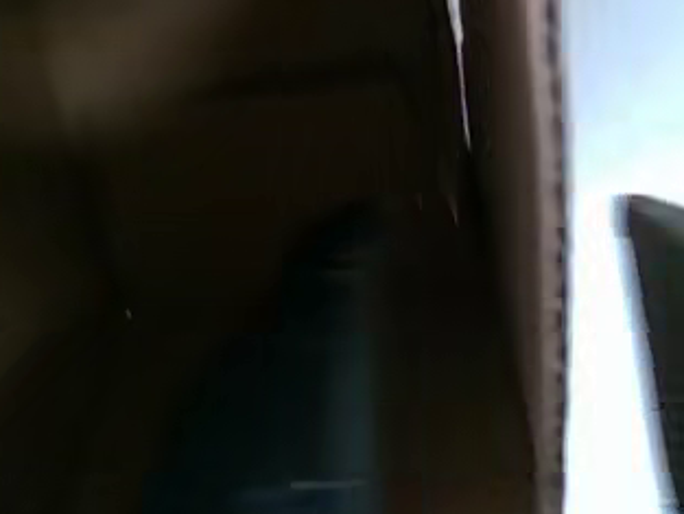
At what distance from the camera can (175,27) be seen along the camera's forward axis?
0.135 meters

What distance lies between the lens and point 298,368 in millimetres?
70

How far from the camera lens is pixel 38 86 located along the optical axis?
13.3 cm

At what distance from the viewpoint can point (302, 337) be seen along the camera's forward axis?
0.240 feet

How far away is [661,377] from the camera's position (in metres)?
0.073
